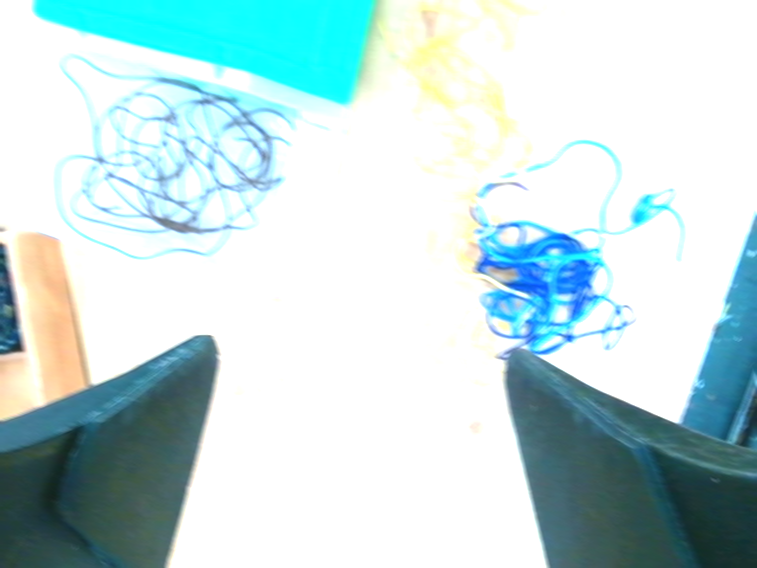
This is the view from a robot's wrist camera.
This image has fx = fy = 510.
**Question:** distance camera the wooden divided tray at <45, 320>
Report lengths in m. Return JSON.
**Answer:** {"value_m": 0.379}

